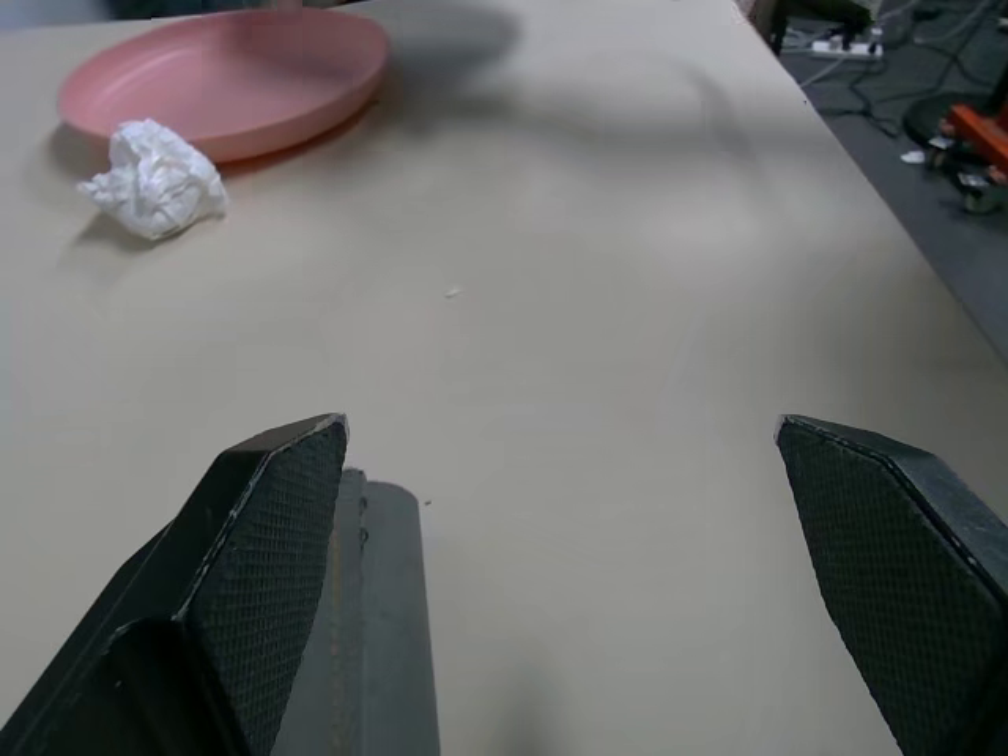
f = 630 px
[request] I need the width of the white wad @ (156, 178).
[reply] Approx. 5.3cm
